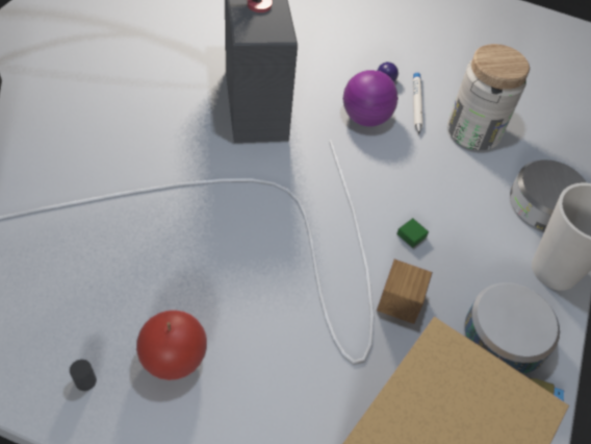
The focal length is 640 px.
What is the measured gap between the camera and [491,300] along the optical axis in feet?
1.98

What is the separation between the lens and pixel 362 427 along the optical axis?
0.46 metres

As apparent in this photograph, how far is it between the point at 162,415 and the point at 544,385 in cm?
34.4

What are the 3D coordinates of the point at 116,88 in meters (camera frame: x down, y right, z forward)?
(-0.161, -0.216, 0.792)

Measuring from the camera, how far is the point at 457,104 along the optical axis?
752mm

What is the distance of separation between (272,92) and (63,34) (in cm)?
32.5

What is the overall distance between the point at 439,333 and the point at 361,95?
331 mm

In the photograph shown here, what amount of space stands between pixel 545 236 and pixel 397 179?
18.0 centimetres

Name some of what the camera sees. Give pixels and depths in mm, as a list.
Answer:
- cup [573,247]: 594 mm
- pen [417,101]: 806 mm
- block [412,232]: 675 mm

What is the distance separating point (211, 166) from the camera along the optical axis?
2.387ft

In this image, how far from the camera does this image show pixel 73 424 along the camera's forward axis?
0.54 meters

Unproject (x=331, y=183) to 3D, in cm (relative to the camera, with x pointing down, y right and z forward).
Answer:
(-4.3, 4.1, 72.5)

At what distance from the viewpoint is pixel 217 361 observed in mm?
586

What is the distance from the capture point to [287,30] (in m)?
0.66

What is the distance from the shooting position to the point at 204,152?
2.425 ft
